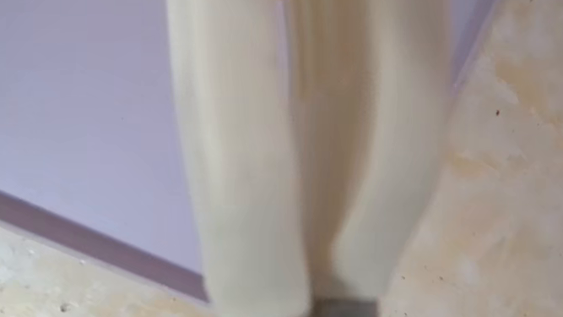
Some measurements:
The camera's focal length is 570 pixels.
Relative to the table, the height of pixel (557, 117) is 0 millimeters.
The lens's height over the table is 265 millimeters.
